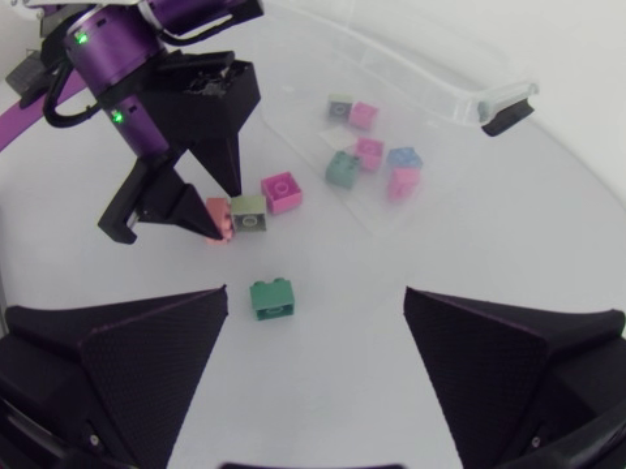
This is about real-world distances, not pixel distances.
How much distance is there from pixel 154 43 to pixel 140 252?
0.196 meters

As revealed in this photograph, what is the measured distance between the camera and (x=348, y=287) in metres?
0.258

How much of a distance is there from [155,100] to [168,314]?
12.8 cm

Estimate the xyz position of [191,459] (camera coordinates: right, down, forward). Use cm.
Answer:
(-9.4, 17.4, 16.5)

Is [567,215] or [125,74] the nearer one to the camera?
[125,74]

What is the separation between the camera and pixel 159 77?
13.6 centimetres

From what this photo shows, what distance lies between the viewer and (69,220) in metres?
0.264

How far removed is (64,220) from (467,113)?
15.92 inches

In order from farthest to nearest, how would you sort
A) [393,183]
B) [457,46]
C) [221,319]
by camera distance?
[457,46]
[393,183]
[221,319]

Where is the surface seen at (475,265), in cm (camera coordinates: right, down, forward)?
(17.0, 3.4, 27.9)

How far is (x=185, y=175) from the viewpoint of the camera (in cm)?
31.3

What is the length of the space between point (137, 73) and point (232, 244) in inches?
6.89

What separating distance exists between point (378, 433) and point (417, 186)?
264 mm

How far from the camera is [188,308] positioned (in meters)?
0.076

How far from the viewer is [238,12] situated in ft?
0.391

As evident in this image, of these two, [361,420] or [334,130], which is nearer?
[361,420]

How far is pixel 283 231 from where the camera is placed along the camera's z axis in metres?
0.283

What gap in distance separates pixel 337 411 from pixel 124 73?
269mm

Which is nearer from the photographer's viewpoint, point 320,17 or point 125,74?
point 125,74

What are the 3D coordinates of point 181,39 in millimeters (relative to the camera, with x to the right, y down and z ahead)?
(-79, -115, 136)

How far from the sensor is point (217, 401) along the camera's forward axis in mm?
195

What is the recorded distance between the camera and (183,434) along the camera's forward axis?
0.176 metres

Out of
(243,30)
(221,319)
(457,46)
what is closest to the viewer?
(221,319)
